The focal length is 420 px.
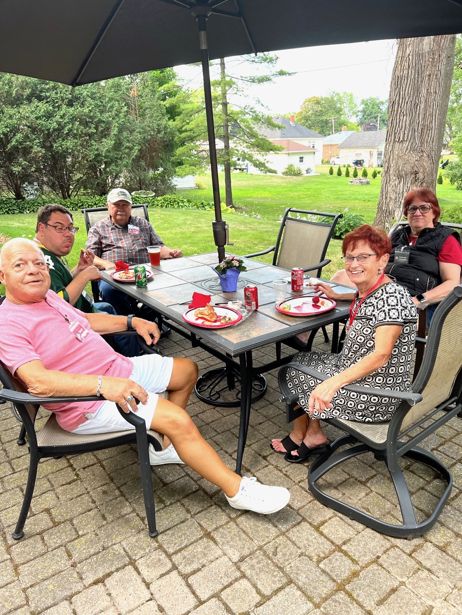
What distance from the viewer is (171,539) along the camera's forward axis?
199cm

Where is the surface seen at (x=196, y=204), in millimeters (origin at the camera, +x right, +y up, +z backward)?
(-1189, 3602, -14555)

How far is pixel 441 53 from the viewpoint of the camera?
18.5ft

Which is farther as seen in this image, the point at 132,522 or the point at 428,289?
the point at 428,289

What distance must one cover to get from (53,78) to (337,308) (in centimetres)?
298

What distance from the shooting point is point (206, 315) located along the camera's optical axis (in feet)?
7.98

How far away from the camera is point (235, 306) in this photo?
2.58 metres

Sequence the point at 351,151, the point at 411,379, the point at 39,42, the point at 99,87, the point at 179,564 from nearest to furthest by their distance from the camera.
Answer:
the point at 179,564 < the point at 411,379 < the point at 39,42 < the point at 99,87 < the point at 351,151

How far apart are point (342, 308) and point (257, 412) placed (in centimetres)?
102

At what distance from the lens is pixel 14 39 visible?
2.76m

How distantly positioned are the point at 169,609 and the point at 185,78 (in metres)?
17.9

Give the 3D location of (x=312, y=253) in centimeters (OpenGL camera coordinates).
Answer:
(75, 50, -384)

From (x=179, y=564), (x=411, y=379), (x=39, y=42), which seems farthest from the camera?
(x=39, y=42)

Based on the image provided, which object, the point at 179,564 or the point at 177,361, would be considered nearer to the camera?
the point at 179,564

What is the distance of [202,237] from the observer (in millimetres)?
9031

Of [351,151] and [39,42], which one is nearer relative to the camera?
[39,42]

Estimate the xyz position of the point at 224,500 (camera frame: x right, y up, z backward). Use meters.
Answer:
(-0.03, -1.03, -2.22)

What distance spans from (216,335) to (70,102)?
1380cm

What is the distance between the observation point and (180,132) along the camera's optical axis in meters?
17.4

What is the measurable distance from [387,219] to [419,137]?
125 cm

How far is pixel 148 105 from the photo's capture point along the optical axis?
15672 millimetres

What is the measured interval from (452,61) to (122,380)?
258 inches

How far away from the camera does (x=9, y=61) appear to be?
3016mm
